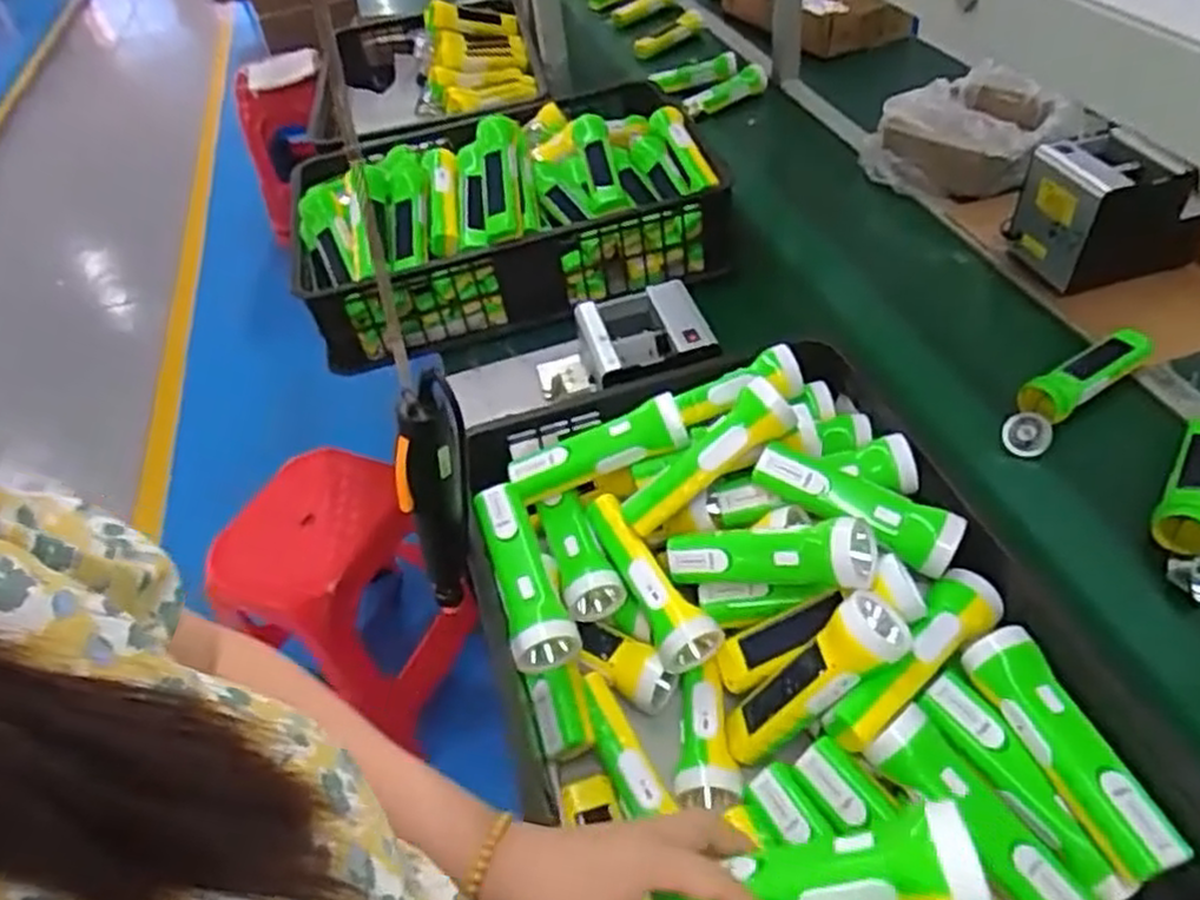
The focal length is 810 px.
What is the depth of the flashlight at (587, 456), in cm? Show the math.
Endpoints: (517, 494), (682, 415)
Real span ≈ 17.1 cm
Span in pixels = √((682 − 517)² + (494 − 415)²) = 183 px
Distance from the camera = focal length × real span ÷ span in pixels = 810 × 17.1 ÷ 183 = 75.7 cm
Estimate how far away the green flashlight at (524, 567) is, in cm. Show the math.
Endpoints: (494, 485), (555, 668)
Real span ≈ 16.4 cm
Span in pixels = √((555 − 494)² + (668 − 485)²) = 193 px
Distance from the camera = focal length × real span ÷ span in pixels = 810 × 16.4 ÷ 193 = 68.8 cm
